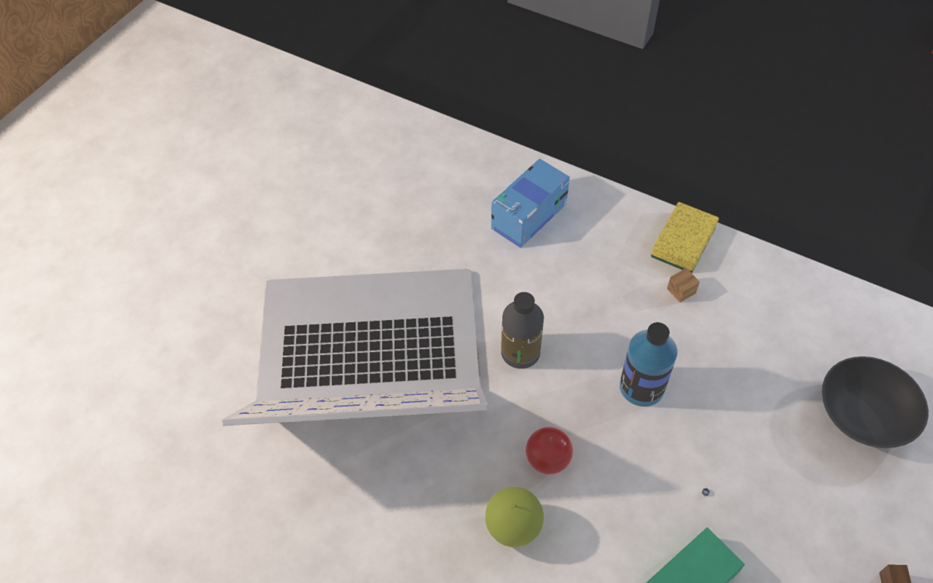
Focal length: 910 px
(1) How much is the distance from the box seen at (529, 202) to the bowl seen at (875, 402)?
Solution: 61 cm
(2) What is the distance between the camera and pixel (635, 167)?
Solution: 247 cm
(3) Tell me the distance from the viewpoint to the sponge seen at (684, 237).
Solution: 150 cm
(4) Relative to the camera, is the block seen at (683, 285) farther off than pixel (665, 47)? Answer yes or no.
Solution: no
